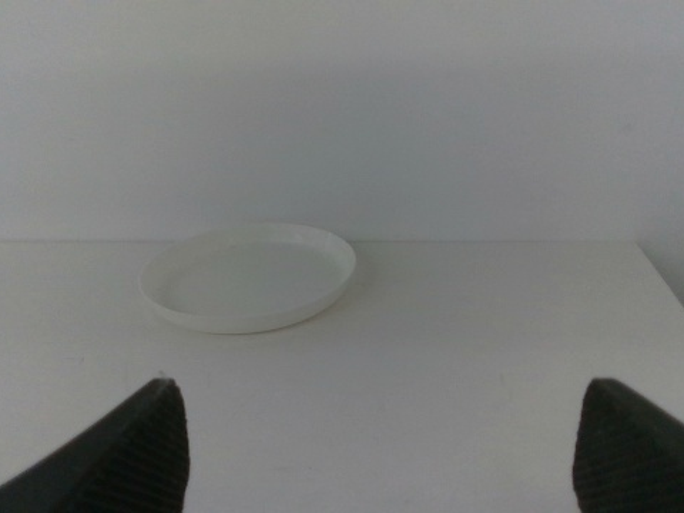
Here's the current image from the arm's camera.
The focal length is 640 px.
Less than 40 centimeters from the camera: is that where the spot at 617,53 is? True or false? False
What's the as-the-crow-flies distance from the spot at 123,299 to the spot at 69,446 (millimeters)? About 486 millimeters
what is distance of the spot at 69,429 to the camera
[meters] About 0.398 meters
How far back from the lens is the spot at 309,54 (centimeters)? About 57.8 centimeters
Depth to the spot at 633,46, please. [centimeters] About 55.6 centimeters
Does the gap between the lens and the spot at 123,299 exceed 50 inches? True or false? False
